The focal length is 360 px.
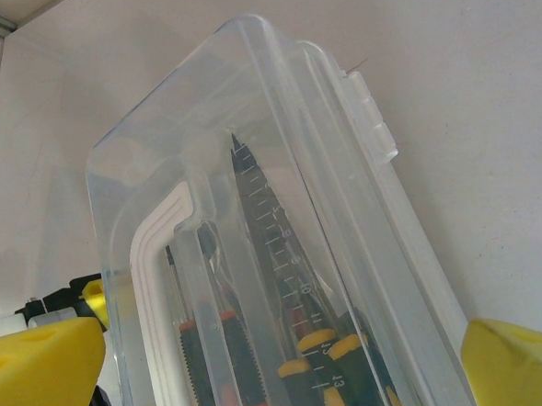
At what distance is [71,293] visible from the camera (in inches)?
11.40

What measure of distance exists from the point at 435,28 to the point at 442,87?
0.042 meters

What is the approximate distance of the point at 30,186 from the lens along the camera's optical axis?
540mm

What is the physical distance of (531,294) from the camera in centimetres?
18.3

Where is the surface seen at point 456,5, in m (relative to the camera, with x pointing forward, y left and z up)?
(0.225, -0.117, 0.125)

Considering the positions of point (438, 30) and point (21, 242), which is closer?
point (438, 30)

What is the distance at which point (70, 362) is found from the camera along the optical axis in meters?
0.081

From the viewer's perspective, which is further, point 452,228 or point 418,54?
point 418,54

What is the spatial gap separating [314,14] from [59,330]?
28.4 centimetres

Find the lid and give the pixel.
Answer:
(262,171)

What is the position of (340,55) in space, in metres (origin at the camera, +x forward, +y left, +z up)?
(0.268, -0.052, 0.110)

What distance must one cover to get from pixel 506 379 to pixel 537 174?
15.5 centimetres

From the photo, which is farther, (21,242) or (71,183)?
(21,242)

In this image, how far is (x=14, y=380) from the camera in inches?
2.57

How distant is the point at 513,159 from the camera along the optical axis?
7.71 inches

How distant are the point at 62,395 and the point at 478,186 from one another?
0.697 ft

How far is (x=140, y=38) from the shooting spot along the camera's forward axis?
1.389 feet

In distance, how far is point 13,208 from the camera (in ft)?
1.860
